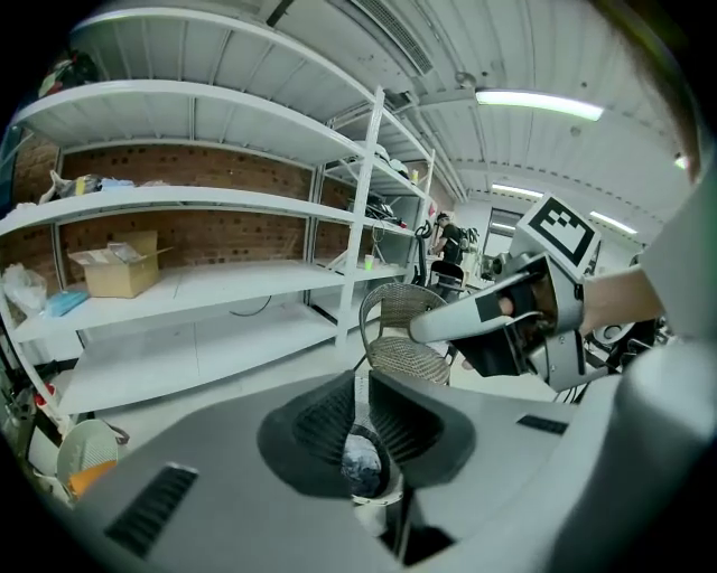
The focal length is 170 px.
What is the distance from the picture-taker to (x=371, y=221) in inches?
45.78

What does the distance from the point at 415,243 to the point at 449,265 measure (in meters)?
0.532

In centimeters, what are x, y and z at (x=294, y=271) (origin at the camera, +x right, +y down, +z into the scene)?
(-44.9, -12.0, 112.3)

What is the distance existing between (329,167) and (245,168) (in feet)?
2.354

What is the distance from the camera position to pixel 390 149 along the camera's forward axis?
1.447 metres

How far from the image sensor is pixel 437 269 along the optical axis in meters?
2.070

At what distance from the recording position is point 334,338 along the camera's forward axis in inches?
56.60

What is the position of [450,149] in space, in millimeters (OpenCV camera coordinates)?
(1742, -2651, 2432)

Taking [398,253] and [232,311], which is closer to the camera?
[232,311]

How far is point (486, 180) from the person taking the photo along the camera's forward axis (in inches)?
123.36

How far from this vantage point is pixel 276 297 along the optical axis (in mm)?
1435

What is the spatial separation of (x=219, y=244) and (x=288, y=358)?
98.2 cm

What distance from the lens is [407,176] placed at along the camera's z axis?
1.328 m

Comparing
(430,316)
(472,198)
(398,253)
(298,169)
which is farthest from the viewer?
(472,198)

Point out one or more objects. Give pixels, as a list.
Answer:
- basket (362,465)

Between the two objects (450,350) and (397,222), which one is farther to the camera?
(397,222)

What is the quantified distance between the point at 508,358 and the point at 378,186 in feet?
6.189

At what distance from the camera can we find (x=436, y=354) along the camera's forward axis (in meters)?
0.842
